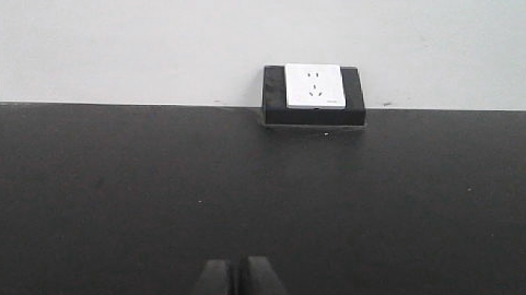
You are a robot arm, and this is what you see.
Suppose the camera sits at the origin with axes x right, y down, z forward. Where, in centimetres, is the wall socket?
Answer:
(12.0, -11.3, 80.6)
